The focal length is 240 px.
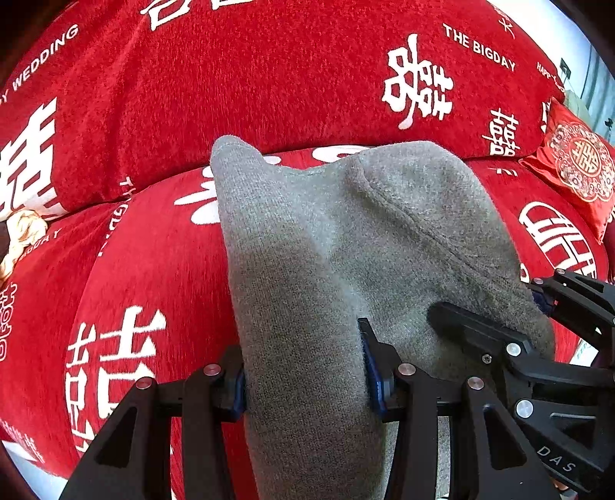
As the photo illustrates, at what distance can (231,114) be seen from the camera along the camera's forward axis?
0.31 metres

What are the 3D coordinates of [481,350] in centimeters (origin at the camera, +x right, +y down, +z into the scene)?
(7.2, 3.7, 7.6)

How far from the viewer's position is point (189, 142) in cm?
32.4

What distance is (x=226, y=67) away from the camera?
0.821ft

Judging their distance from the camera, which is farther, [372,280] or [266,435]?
[372,280]

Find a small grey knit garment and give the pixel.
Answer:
(346,239)

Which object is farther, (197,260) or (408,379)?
(197,260)

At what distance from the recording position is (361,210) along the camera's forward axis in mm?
157

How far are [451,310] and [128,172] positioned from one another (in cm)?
50.3

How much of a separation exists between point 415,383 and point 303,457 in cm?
4.6

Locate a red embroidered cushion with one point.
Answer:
(580, 162)

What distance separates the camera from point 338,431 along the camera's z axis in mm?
68

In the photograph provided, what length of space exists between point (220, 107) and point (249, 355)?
36.6 cm

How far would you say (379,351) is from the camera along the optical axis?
8.9 centimetres

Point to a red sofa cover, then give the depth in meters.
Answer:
(154, 269), 0.225 meters

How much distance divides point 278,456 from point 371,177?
173mm

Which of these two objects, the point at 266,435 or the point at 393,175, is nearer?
the point at 266,435

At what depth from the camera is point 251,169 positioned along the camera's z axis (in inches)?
5.79

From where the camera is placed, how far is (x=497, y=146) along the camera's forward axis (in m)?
0.43

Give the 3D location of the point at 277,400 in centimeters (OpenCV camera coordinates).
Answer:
(-1.1, 4.8, 7.3)
